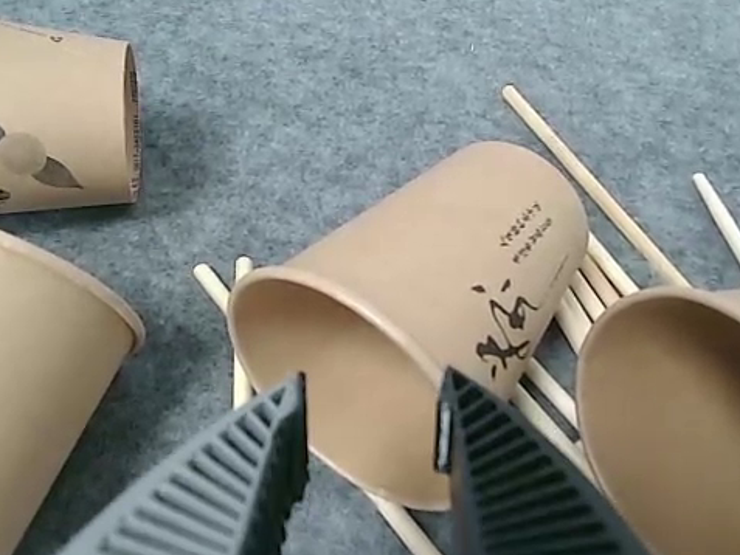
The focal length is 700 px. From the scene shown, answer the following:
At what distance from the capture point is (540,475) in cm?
9.3

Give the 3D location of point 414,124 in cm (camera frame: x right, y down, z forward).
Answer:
(1.7, -5.7, 26.5)

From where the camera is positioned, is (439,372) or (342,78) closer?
(439,372)

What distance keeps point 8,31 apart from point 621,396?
0.183 m

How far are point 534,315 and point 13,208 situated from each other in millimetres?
145

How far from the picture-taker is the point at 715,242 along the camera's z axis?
0.250 meters

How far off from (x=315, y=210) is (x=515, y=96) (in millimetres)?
95

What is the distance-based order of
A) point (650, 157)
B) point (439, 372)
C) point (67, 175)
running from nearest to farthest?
point (439, 372) < point (67, 175) < point (650, 157)

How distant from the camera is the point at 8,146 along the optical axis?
0.184 meters

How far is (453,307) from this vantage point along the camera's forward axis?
0.466 ft

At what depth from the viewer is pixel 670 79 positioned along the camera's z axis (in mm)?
292

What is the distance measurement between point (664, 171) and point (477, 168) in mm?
116

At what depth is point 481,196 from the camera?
0.571 feet

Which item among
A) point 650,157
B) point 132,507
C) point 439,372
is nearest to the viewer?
point 132,507

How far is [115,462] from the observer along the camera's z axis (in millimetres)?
186

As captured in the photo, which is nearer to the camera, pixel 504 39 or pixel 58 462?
pixel 58 462

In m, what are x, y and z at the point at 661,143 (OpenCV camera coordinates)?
(0.113, -0.052, 0.273)

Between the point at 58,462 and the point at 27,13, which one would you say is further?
the point at 27,13

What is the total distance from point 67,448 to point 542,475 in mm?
106

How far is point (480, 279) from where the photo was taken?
152mm

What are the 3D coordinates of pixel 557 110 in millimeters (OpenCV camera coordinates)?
(74, -65, 277)

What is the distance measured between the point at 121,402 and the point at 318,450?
62 mm

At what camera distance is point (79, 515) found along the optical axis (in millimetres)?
178
